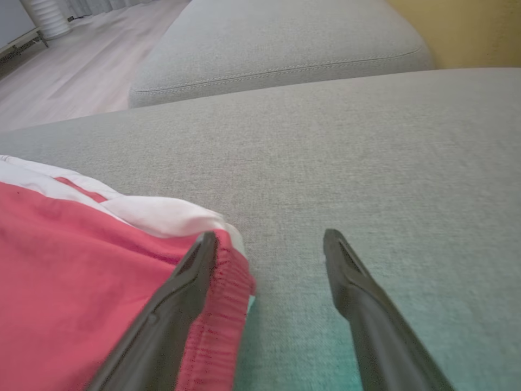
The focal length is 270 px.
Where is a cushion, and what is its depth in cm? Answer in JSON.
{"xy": [240, 45], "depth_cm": 46.0}
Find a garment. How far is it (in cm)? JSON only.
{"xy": [51, 251], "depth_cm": 15.1}
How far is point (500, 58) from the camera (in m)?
0.379
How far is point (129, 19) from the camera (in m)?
2.477
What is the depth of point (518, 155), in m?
0.180
